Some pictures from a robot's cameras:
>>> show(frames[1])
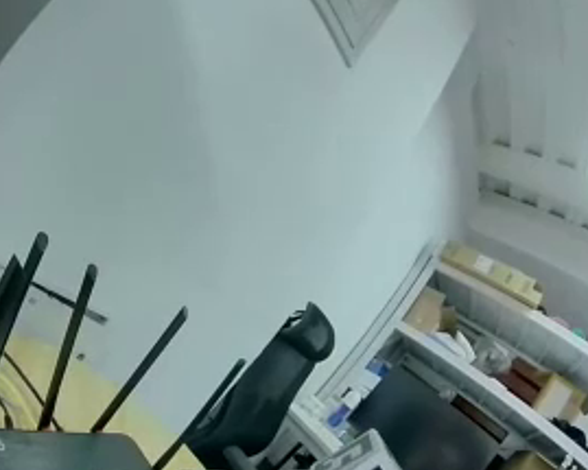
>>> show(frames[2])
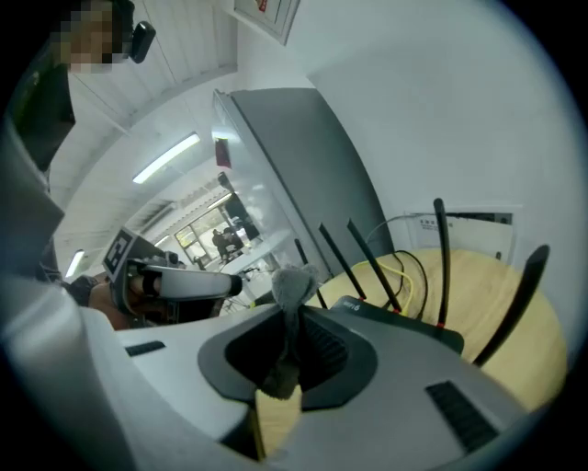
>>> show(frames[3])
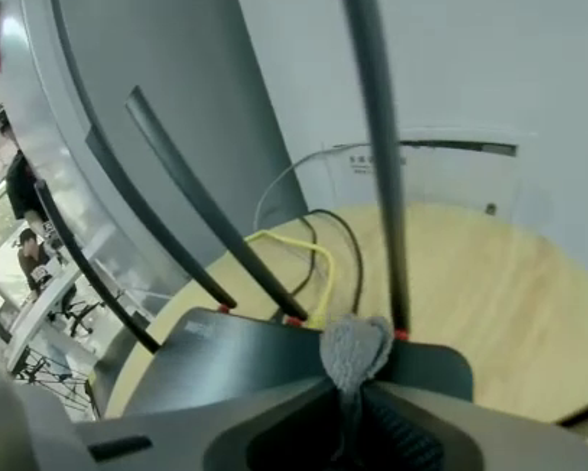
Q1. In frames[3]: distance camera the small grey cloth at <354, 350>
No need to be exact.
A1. 4 inches

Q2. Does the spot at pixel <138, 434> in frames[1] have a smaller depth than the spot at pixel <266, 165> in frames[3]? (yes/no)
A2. Yes

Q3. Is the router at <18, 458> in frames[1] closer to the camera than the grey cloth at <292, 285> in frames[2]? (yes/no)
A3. No

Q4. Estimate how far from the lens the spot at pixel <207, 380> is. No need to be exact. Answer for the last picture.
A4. 6 inches

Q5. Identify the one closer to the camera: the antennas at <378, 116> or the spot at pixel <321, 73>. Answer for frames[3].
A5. The antennas at <378, 116>

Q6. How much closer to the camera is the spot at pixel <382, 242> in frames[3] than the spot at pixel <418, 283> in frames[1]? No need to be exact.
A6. 83 inches

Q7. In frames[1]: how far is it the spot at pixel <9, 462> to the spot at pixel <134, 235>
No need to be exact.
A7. 18 inches

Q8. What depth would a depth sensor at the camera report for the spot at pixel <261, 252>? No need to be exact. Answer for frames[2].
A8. 46 inches

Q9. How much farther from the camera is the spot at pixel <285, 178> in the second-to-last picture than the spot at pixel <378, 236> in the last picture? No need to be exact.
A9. 7 inches

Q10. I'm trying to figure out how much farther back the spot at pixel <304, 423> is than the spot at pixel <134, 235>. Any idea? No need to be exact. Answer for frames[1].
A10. 41 inches

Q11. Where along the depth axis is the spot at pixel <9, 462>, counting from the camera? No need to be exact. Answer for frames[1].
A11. 6 inches

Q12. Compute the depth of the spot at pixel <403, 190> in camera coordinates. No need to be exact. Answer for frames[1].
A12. 73 inches

